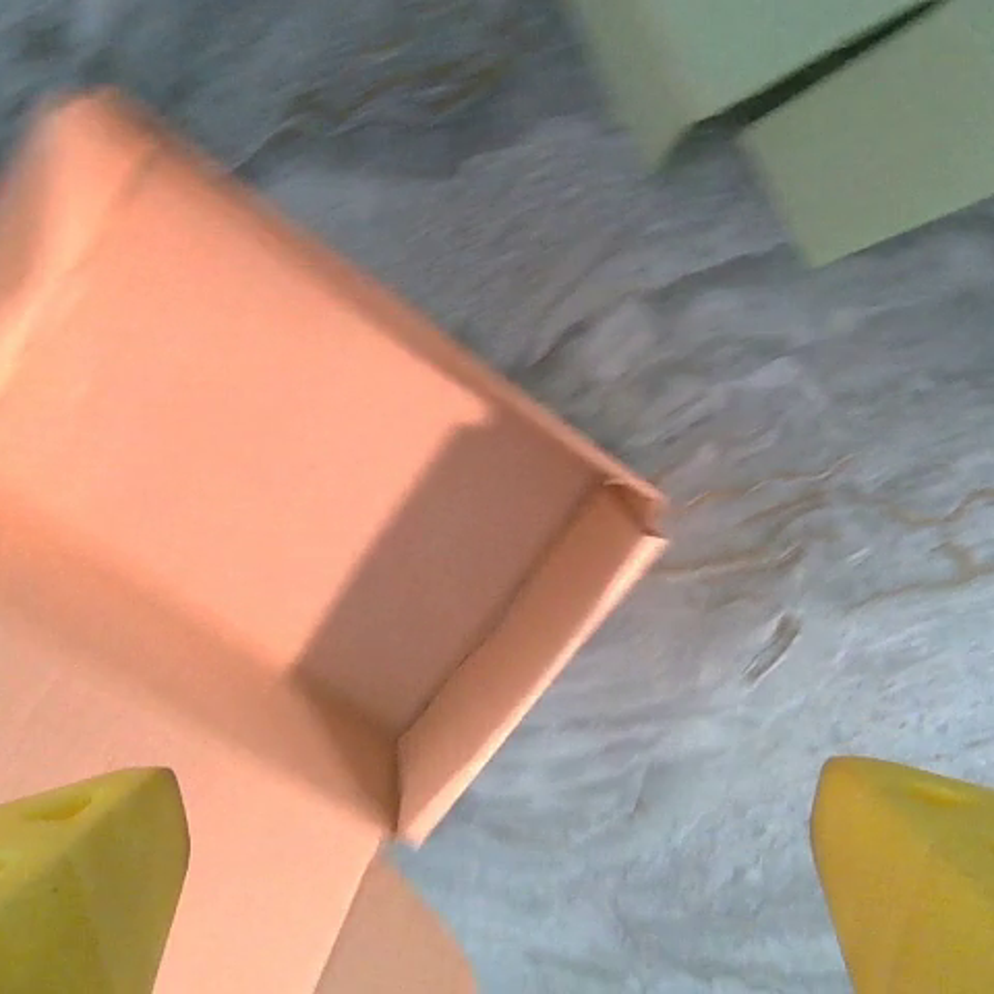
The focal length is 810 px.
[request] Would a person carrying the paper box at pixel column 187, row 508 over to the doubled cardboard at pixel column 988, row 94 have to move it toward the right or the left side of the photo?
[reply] Right.
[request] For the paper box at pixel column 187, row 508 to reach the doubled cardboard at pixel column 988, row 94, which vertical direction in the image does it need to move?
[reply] Up.
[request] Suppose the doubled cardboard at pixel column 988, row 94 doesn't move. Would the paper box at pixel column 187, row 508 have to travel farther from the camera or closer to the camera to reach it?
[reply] Closer.
